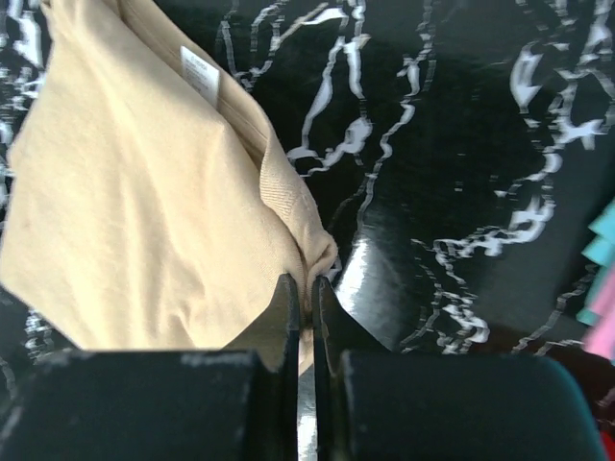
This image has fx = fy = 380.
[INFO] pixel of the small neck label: (200, 72)
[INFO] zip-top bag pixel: not in view
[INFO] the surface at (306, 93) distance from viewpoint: 21.3 centimetres
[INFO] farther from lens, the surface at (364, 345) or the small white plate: no small white plate visible
